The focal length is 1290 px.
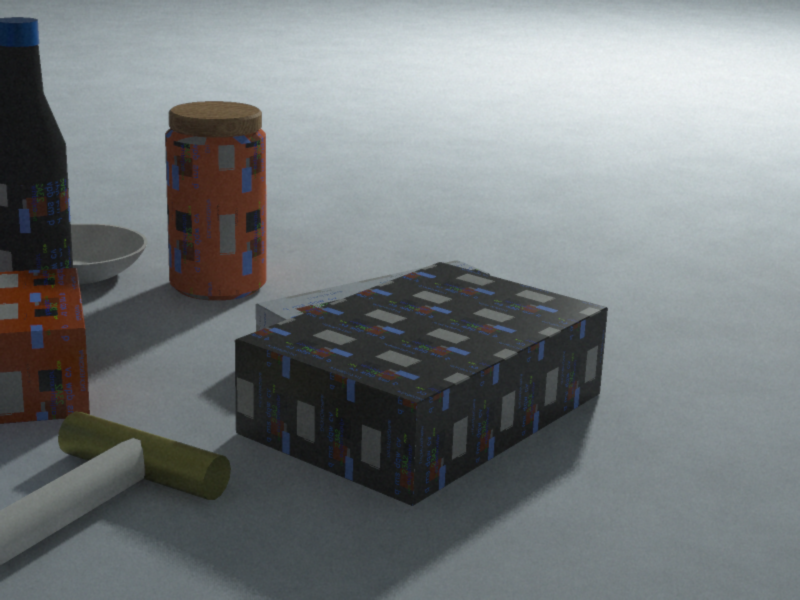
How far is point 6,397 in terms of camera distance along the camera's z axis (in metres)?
0.832

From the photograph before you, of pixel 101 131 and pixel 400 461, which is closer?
pixel 400 461

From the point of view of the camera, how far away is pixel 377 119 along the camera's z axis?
69.30 inches

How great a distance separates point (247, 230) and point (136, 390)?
207 millimetres

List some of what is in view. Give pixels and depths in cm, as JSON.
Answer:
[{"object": "box", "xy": [418, 377], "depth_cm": 76.5}, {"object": "hammer", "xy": [107, 477], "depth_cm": 73.3}]

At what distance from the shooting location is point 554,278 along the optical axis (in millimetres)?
1151

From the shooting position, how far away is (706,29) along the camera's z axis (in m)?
2.716

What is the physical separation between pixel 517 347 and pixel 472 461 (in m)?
0.078

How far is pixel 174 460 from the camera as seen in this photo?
75.0 centimetres

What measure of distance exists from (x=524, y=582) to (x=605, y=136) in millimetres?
1108

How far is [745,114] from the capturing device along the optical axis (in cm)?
187.7

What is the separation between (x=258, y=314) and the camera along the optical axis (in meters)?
0.943

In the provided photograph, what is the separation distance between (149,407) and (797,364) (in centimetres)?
48.2

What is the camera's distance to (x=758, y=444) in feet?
2.777

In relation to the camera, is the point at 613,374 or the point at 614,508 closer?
the point at 614,508

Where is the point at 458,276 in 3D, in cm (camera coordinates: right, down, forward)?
(4.3, -1.7, 94.2)

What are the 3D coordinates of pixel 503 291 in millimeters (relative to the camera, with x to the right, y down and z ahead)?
(73, -6, 914)
